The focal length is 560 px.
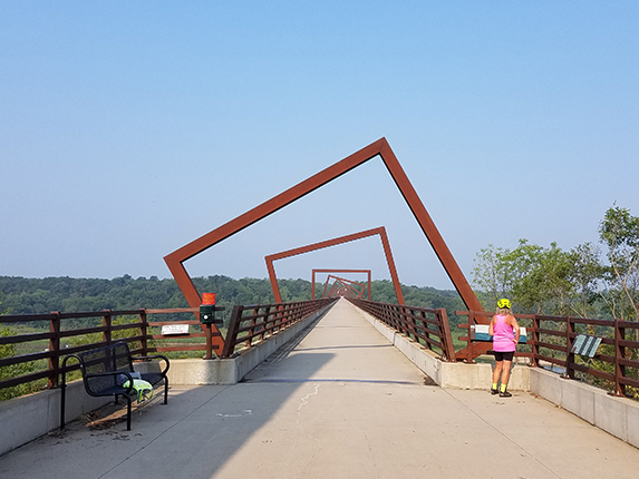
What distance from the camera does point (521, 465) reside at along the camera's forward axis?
536 cm

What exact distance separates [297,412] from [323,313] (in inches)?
1706

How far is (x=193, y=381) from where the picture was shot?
10234 mm

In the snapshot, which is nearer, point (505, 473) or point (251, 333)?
point (505, 473)

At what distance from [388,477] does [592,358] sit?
3993mm

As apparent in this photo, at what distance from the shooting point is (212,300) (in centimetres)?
1049

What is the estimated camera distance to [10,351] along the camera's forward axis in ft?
41.4

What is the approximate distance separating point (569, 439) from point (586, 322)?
6.32 ft

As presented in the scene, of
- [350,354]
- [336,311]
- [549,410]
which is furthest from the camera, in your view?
[336,311]

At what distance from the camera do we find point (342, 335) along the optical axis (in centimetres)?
2411

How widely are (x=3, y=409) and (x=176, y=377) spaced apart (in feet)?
15.0

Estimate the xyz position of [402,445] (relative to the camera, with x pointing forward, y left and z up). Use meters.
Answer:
(6.08, -0.90, -2.25)

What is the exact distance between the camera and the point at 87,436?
646cm

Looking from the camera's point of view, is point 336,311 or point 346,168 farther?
point 336,311

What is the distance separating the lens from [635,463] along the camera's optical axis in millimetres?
5421

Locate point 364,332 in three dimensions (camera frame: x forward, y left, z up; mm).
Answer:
(26465, -2119, -4404)

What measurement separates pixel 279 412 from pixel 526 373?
4.69 m

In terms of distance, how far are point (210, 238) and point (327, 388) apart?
5165mm

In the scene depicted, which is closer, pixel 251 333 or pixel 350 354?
pixel 251 333

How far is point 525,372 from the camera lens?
32.2 feet

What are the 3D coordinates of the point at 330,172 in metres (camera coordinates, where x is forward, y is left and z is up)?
(13.97, -0.28, 1.66)

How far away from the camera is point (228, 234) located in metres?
13.4

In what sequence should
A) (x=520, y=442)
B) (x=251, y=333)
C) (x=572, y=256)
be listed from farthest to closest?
1. (x=572, y=256)
2. (x=251, y=333)
3. (x=520, y=442)
